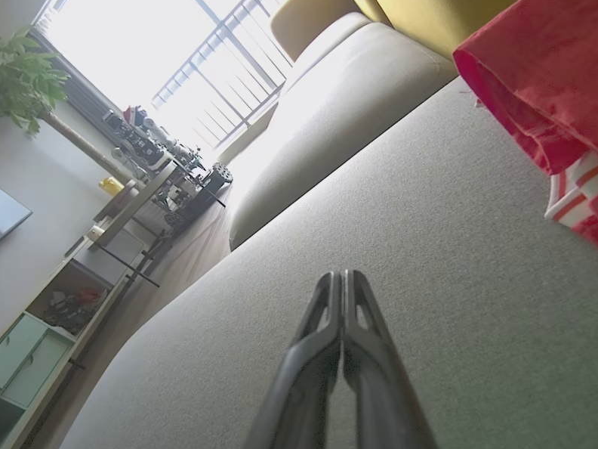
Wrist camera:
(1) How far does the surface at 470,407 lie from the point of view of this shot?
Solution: 6.1 inches
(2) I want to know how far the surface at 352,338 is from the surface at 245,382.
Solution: 9.0 inches
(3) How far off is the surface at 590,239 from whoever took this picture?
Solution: 6.4 inches
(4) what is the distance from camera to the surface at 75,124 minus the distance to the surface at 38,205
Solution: 31.0 inches
